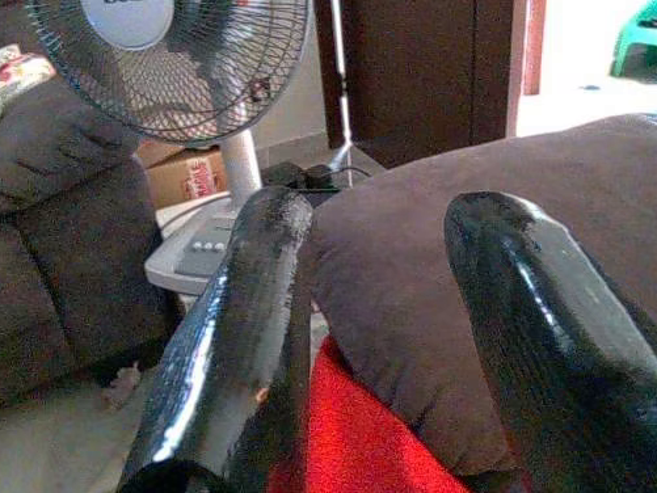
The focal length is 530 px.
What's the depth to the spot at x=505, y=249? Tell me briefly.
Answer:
From the viewpoint of this photo, the spot at x=505, y=249 is 7.5 centimeters away.
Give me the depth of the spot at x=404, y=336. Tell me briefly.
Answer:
The spot at x=404, y=336 appears at a camera distance of 38.3 centimeters.
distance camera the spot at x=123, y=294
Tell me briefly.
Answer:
The depth of the spot at x=123, y=294 is 102.4 centimeters.
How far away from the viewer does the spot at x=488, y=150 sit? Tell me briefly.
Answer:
From the lens, the spot at x=488, y=150 is about 52.8 centimeters away.
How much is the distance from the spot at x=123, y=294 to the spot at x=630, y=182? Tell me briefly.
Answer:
Straight-line distance, the spot at x=123, y=294 to the spot at x=630, y=182: 88.3 centimeters.
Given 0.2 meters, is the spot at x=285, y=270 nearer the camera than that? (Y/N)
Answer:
Y
